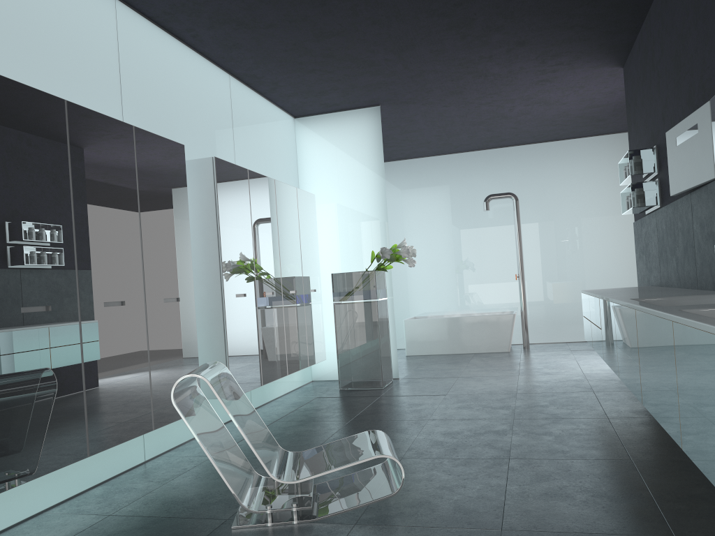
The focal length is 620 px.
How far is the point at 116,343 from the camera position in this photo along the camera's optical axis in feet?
13.6

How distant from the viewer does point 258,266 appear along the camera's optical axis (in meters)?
6.40

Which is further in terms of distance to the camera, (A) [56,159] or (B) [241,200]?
(B) [241,200]

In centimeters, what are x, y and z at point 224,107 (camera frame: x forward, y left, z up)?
(678, 146, 191)

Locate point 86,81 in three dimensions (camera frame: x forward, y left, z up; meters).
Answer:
(4.63, 2.02, 1.50)

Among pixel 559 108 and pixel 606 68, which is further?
pixel 559 108

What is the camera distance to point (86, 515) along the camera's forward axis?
12.5 feet

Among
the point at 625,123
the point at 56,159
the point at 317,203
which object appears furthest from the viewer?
the point at 625,123

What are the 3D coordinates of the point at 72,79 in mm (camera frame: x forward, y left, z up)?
(4485, 2061, 1461)

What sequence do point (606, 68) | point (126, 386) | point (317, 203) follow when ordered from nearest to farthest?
point (126, 386), point (606, 68), point (317, 203)

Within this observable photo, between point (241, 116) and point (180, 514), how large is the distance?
15.8 feet

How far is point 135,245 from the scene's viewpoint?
4.41 meters

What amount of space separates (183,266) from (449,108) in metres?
5.37

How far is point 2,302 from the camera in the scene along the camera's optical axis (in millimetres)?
3267

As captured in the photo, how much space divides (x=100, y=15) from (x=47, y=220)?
2.11 metres

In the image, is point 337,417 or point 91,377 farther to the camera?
point 337,417

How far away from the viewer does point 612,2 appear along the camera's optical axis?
5788mm

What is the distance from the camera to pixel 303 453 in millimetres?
4010

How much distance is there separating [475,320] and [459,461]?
6.58 meters

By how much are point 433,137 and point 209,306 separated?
626 cm

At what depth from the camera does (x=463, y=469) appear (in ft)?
13.9

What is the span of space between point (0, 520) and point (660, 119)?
6.21 metres

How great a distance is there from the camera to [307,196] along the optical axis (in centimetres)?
799
